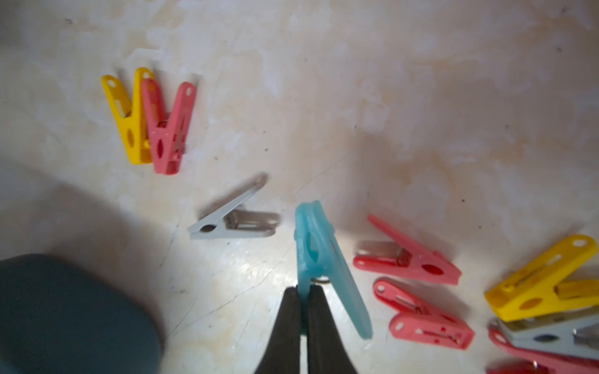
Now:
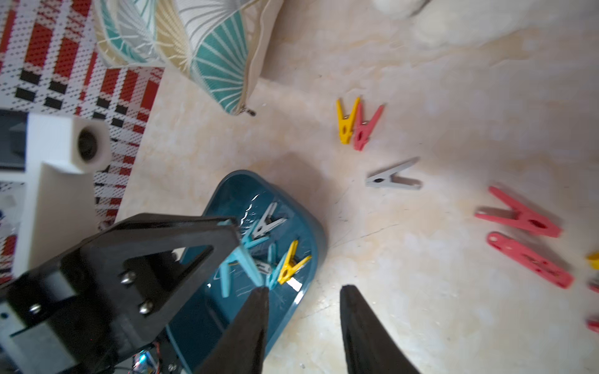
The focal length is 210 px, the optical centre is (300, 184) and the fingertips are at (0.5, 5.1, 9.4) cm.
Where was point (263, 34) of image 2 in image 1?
out of view
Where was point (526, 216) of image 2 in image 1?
[419, 260]
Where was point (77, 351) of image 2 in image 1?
out of view
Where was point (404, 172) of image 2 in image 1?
[250, 203]
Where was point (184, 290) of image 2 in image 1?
out of view
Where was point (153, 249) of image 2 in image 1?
out of view
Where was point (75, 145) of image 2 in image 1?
out of view
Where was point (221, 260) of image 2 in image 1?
out of view
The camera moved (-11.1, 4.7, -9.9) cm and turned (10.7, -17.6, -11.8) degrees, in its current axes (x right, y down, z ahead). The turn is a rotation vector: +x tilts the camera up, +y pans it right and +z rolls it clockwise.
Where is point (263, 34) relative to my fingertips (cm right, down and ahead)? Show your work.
Same point in image 1: out of view, so can't triangulate
Depth by eye ≈ 24.7 cm
Right of the camera ≈ -4.4 cm
Down from the camera ≈ -16.5 cm
From the fingertips = (right, down, depth) - fingertips = (-4.4, -16.5, 24.7) - (0.5, 5.1, 9.4) = (-4.9, -21.6, 15.3) cm
Between the fingers? no
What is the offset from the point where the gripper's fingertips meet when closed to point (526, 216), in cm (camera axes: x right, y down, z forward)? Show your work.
Same point in image 1: (419, 260)
Lens distortion: small
With the camera's turn undone = (419, 260) rotated by (-10.7, 17.6, 11.8) degrees = (517, 381)
Disparity in y = 381 - 216 = 165 px
Pixels from centre = 381 - 184 = 197 px
Depth = (focal length × move down - pixels from centre × move ahead) / disparity = (210 × 4.7 - 197 × (-9.9)) / 165 = (987 - (-1950.3)) / 165 = 2937.3 / 165 = 17.8 cm
Right of the camera = (x - centre x) × depth / focal length = (526 - 300) × 17.8 / 210 = 19.2 cm
Down from the camera = (y - centre y) × depth / focal length = (216 - 184) × 17.8 / 210 = 2.7 cm
From the fingertips = (right, down, depth) - fingertips = (19.2, 2.7, 17.8) - (0.5, 5.1, 9.4) = (18.7, -2.4, 8.4) cm
Between the fingers? no
